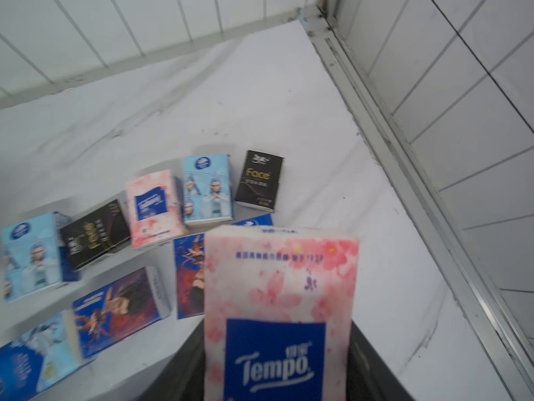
> Advance the TCP 10 centimeters along its approach direction: would it remain short of the black Face packet at (257, 188)? Answer in JSON.
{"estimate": true}
> Figure out whether the black Face packet at (257, 188) lies left or right of the hand. Answer in JSON.
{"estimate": "left"}
> in my own camera frame should I move up or down so I'm pointing straight at the pink packet at (280, 274)
Answer in JSON.
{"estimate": "up"}
